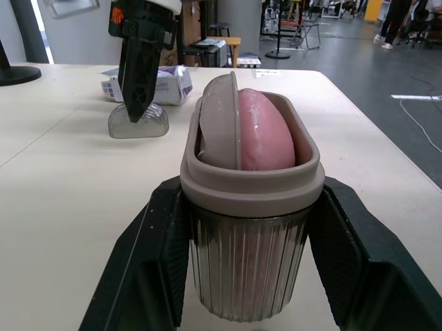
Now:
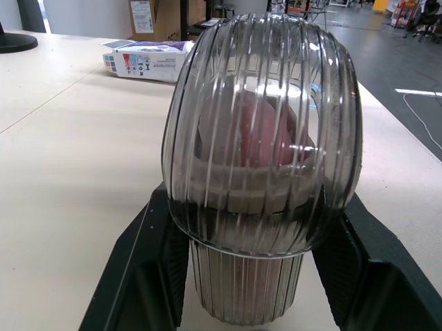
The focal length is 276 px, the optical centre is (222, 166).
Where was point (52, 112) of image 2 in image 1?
[55, 139]
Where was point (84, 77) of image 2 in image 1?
[85, 103]
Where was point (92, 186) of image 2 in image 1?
[92, 204]
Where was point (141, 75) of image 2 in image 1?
hidden
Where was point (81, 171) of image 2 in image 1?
[82, 191]
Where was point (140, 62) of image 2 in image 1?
hidden
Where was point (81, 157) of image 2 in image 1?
[82, 178]
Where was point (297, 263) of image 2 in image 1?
on the gripper
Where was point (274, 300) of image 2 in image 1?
on the gripper
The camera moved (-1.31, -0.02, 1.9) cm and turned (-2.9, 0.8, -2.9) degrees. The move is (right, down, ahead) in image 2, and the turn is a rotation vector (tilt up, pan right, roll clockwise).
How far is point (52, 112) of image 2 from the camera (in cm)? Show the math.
Match in image 1: (55, 139)
Lens distortion: small
With the camera's turn undone = (55, 139) rotated by (2.9, -0.8, 2.9) degrees = (50, 116)
Disparity in y = 116 - 112 = 4 px, too small to triangulate
Depth ~ 26.8 cm
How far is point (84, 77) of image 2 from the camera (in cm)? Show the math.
Match in image 1: (85, 103)
Lens distortion: small
With the camera's turn undone = (85, 103) rotated by (2.9, -0.8, 2.9) degrees = (82, 80)
Disparity in y = 80 - 77 = 3 px, too small to triangulate
Depth ~ 34.9 cm
